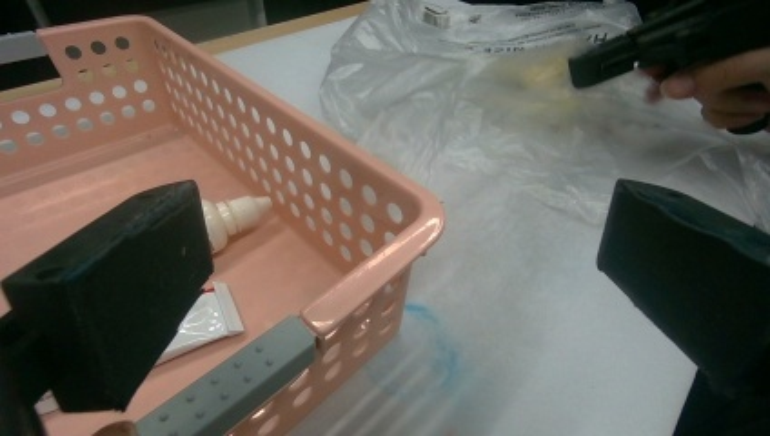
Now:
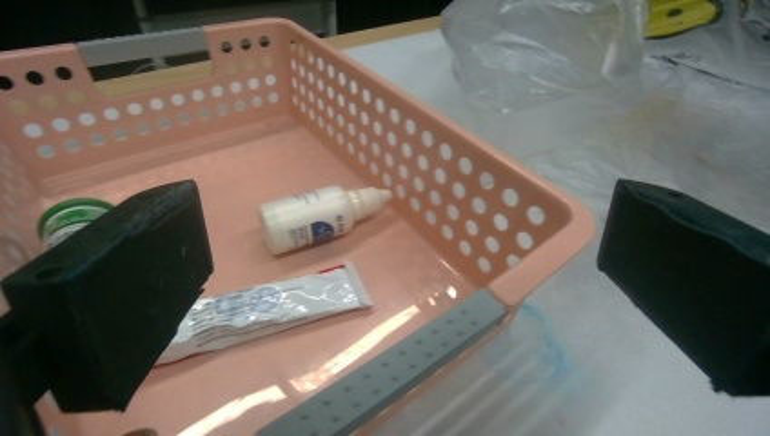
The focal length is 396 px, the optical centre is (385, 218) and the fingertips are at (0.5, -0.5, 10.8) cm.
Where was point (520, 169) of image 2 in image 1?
[372, 163]
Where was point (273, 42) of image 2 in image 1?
[134, 44]
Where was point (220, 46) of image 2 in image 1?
[64, 51]
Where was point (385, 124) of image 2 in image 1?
[251, 125]
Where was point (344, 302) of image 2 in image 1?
[209, 332]
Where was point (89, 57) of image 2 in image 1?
out of view
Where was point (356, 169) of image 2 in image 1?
[240, 177]
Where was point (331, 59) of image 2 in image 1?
[191, 58]
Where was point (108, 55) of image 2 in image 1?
out of view
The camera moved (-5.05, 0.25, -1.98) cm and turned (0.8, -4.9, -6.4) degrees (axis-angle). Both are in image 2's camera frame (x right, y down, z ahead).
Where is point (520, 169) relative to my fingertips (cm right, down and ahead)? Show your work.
Same point in image 1: (372, 163)
Lens distortion: small
Without the rotation = (372, 163) rotated by (-0.8, 4.9, 6.4) degrees = (412, 169)
Shift in x = 412 − 520 = -108 px
Pixels from centre = 412 − 385 = 27 px
Depth = (focal length × move right − pixels from centre × move ahead) ÷ shift = (396 × (-5.05) − 27 × (-1.98)) ÷ (-108) = (-1999.8 − (-53.46)) ÷ (-108) = -1946.34 ÷ (-108) = 18.0 cm
Right of the camera = (x − centre x) × depth ÷ focal length = (520 − 385) × 18.0 ÷ 396 = 6.1 cm
Down from the camera = (y − centre y) × depth ÷ focal length = (169 − 218) × 18.0 ÷ 396 = -2.2 cm
Offset = (right, down, depth) − fingertips = (6.1, -2.2, 18.0) − (0.5, -0.5, 10.8) = (5.6, -1.7, 7.2) cm
Between the fingers? no
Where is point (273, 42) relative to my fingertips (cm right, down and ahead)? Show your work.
Same point in image 1: (134, 44)
Lens distortion: small
Without the rotation = (134, 44) rotated by (-0.8, 4.9, 6.4) degrees = (200, 35)
Shift in x = 200 − 273 = -73 px
Pixels from centre = 200 − 385 = -185 px
Depth = (focal length × move right − pixels from centre × move ahead) ÷ shift = (396 × (-5.05) − (-185) × (-1.98)) ÷ (-73) = (-1999.8 − 366.3) ÷ (-73) = -2366.1 ÷ (-73) = 32.4 cm
Right of the camera ≈ -9.3 cm
Down from the camera ≈ -14.6 cm
Offset = (right, down, depth) − fingertips = (-9.3, -14.6, 32.4) − (0.5, -0.5, 10.8) = (-9.8, -14.1, 21.6) cm
Between the fingers? no
